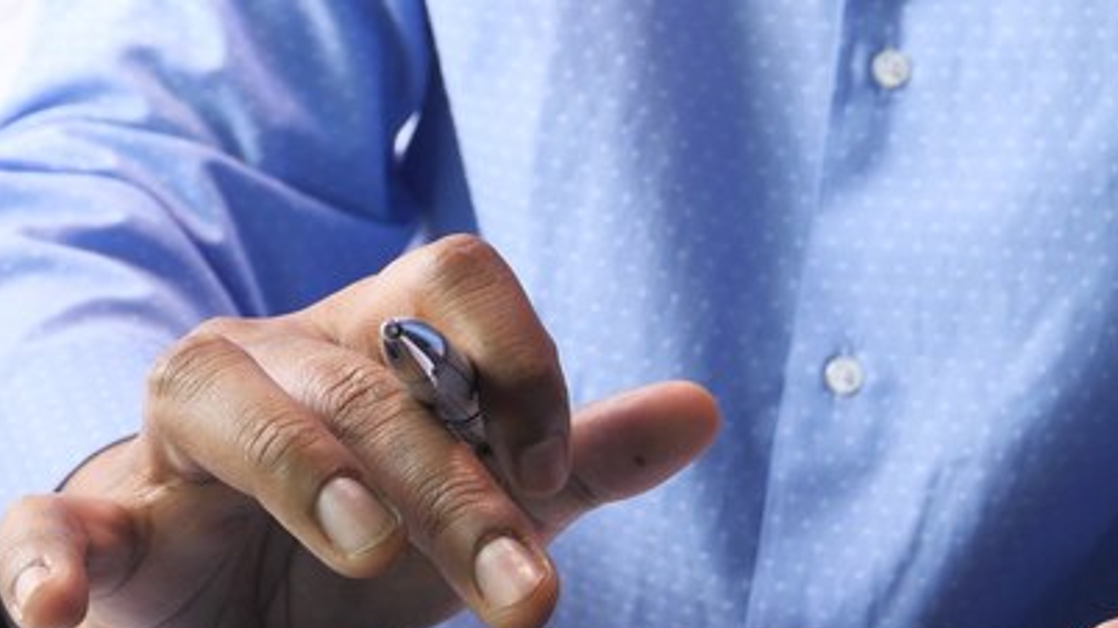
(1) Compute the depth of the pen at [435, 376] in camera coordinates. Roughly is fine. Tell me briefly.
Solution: The estimated depth of the pen at [435, 376] from the camera is 55 cm.
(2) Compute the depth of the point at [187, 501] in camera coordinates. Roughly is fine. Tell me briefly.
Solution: The estimated depth of the point at [187, 501] from the camera is 61 cm.
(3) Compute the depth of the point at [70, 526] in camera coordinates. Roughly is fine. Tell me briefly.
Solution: The estimated depth of the point at [70, 526] from the camera is 59 cm.
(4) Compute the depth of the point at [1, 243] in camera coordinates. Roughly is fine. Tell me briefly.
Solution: The estimated depth of the point at [1, 243] from the camera is 76 cm.
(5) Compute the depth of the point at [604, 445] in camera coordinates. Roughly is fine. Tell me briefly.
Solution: The estimated depth of the point at [604, 445] from the camera is 66 cm.
